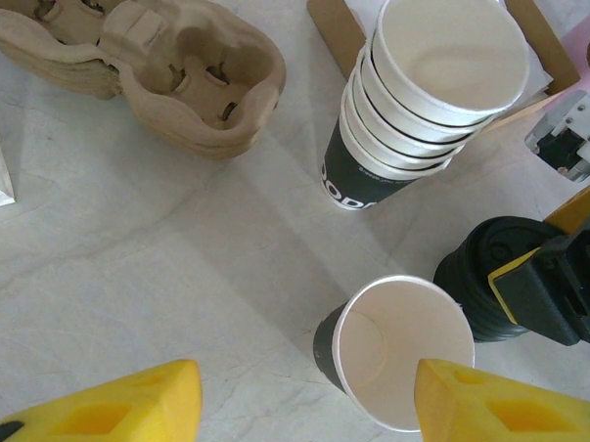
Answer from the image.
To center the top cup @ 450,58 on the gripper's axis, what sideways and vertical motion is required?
7.8 centimetres right, then 6.8 centimetres up.
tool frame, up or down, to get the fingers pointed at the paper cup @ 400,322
Down.
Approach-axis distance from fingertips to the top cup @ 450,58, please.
15.7 centimetres.
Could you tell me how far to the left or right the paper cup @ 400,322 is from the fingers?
7.4 centimetres right.
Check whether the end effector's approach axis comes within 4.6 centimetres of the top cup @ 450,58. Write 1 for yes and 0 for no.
0
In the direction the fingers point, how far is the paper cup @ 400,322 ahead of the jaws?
16.8 centimetres.
